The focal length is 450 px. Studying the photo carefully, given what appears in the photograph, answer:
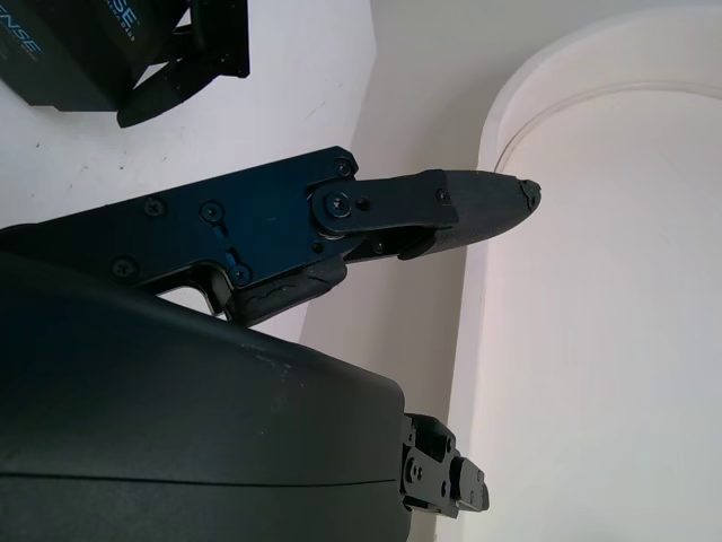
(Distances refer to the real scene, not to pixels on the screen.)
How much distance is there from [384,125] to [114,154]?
1.005 m

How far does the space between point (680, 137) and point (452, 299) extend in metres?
0.682

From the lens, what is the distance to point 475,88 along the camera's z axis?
121.1 centimetres

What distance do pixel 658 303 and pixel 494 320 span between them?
1.059ft

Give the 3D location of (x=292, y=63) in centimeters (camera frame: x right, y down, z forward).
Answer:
(-9.9, -26.5, 56.2)

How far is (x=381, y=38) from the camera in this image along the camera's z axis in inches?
53.20

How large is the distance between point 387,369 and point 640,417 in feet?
1.580

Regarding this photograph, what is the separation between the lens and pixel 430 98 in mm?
1233

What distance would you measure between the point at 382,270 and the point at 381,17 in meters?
0.858

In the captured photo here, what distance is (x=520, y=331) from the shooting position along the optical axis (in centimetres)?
90.3

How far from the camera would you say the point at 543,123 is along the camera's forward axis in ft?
3.806

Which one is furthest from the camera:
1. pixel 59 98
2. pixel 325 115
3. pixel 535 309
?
pixel 535 309

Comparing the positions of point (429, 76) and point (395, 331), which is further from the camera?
point (429, 76)

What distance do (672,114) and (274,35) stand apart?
1043 millimetres

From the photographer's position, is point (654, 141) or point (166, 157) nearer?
point (166, 157)

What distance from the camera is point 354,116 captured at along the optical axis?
0.864 m

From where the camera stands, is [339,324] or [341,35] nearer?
[341,35]

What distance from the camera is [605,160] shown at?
1.065m

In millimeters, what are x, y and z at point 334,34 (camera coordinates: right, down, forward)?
(-57, -378, 701)

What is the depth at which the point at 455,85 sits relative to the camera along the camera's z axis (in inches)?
48.47

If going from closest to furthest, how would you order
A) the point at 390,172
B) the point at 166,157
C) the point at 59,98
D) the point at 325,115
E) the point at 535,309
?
the point at 59,98
the point at 166,157
the point at 325,115
the point at 535,309
the point at 390,172

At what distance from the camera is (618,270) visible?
927mm

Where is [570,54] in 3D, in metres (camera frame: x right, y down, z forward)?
(0.491, -0.534, 1.080)
